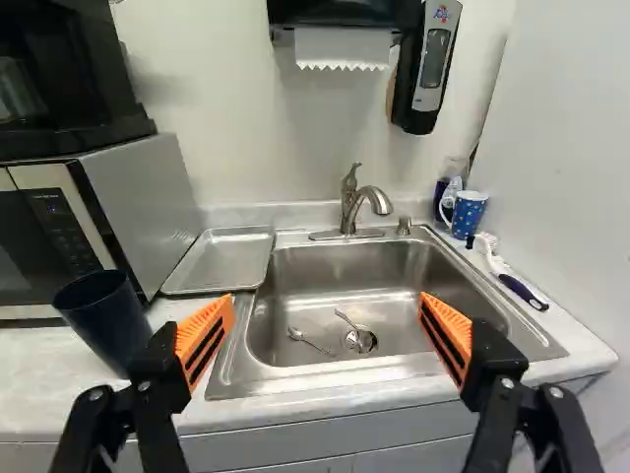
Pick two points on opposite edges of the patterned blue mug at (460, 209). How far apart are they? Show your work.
Real size ~ 14.5 cm
Opposite edges: (452, 234), (467, 190)
Size in the image = sqrt((467 - 452)**2 + (234 - 190)**2) = 46 px
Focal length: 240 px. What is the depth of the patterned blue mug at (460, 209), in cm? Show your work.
Distance from the camera = focal length * real size / size in the image = 240 * 14.5 / 46 = 75.7 cm
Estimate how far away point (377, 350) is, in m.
0.68
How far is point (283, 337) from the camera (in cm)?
69.4
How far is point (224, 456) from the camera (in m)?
0.41
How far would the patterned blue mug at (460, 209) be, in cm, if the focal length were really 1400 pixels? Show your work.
Distance from the camera = focal length * real size / size in the image = 1400 * 14.5 / 46 = 441.3 cm
